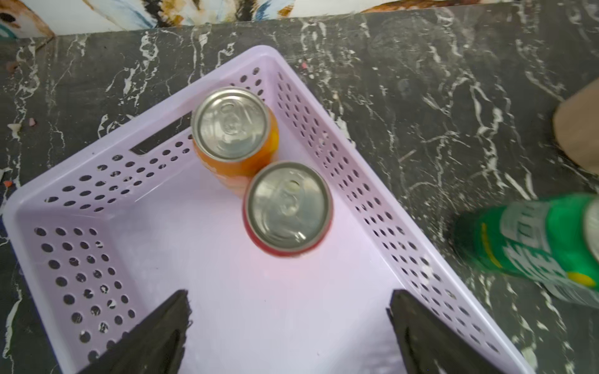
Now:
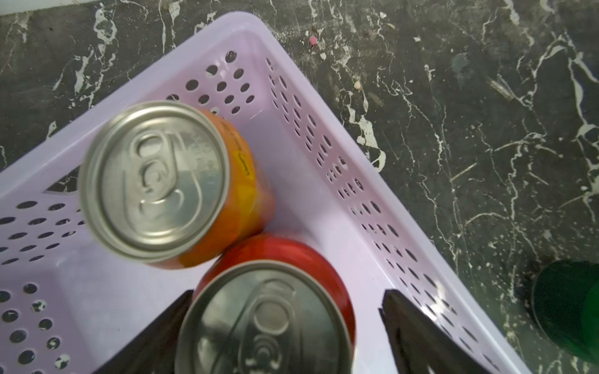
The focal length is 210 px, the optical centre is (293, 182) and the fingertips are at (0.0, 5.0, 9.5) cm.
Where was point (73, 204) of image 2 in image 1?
[139, 164]
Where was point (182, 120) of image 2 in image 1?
[245, 98]
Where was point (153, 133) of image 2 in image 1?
[230, 102]
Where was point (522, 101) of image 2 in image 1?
[443, 111]
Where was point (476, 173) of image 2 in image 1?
[415, 156]
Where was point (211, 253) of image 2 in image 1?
[255, 169]
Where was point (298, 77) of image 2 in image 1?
[298, 83]
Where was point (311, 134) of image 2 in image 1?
[305, 121]
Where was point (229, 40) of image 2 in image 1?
[256, 61]
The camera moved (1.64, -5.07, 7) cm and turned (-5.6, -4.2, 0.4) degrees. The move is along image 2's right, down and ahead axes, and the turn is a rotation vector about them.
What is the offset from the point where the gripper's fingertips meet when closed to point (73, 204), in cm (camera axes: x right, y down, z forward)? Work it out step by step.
Same point in image 1: (139, 164)
Lens distortion: small
With the camera's turn undone = (139, 164) rotated by (5.6, 4.2, -0.4) degrees = (160, 145)
Parallax in x = 160 − 73 = 87 px
Pixels from centre = 160 − 293 = -133 px
Depth = (focal length × move right − pixels from centre × move ahead) / parallax = (210 × 1.64 − (-133) × 7) / 87 = (344.4 − (-931)) / 87 = 1275.4 / 87 = 14.7 cm
Right of the camera = (x − centre x) × depth / focal length = (73 − 293) × 14.7 / 210 = -15.4 cm
Down from the camera = (y − centre y) × depth / focal length = (204 − 182) × 14.7 / 210 = 1.5 cm
Offset = (right, down, depth) − fingertips = (-15.4, 1.5, 14.7) − (0.0, 5.0, 9.5) = (-15.4, -3.5, 5.2) cm
Between the fingers? no
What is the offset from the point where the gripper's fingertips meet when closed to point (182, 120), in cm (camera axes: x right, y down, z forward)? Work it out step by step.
Same point in image 1: (245, 98)
Lens distortion: small
With the camera's turn undone = (245, 98) rotated by (5.6, 4.2, -0.4) degrees = (259, 75)
Parallax in x = 259 − 182 = 77 px
Pixels from centre = 259 − 293 = -34 px
Depth = (focal length × move right − pixels from centre × move ahead) / parallax = (210 × 1.64 − (-34) × 7) / 77 = (344.4 − (-238)) / 77 = 582.4 / 77 = 7.6 cm
Right of the camera = (x − centre x) × depth / focal length = (182 − 293) × 7.6 / 210 = -4.0 cm
Down from the camera = (y − centre y) × depth / focal length = (120 − 182) × 7.6 / 210 = -2.2 cm
Offset = (right, down, depth) − fingertips = (-4.0, -2.2, 7.6) − (0.0, 5.0, 9.5) = (-4.0, -7.2, -1.9) cm
Between the fingers? no
